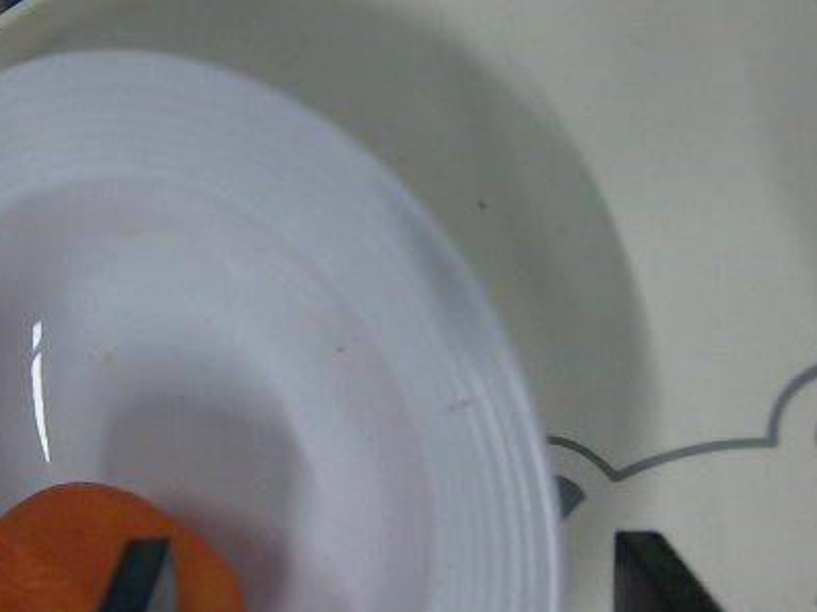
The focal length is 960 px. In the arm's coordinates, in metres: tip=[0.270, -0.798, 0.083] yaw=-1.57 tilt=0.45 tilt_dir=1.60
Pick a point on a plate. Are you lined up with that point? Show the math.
Plate: pixel (131, 273)
Going straight down, the gripper lands at: (510, 434)
Offset right in the picture ≈ -0.106 m
Offset up in the picture ≈ 0.033 m
Picture right, in the arm's axes = (cos(yaw), sin(yaw)) = (cos(-1.57), sin(-1.57)) = (0.001, -1.000)
Picture up, in the arm's axes = (-sin(yaw), cos(yaw)) = (1.000, 0.001)
Move = offset right × picture right + offset up × picture up = -0.106 × (0.001, -1.000) + 0.033 × (1.000, 0.001) = (0.033, 0.106) m
Goal = tip + move = (0.270, -0.798) + (0.033, 0.106) = (0.303, -0.692) m
Length of the move = √(0.033² + 0.106²) = 0.111 m
Lined up (within 0.02 m)? 0.111 ≥ 0.02, so no
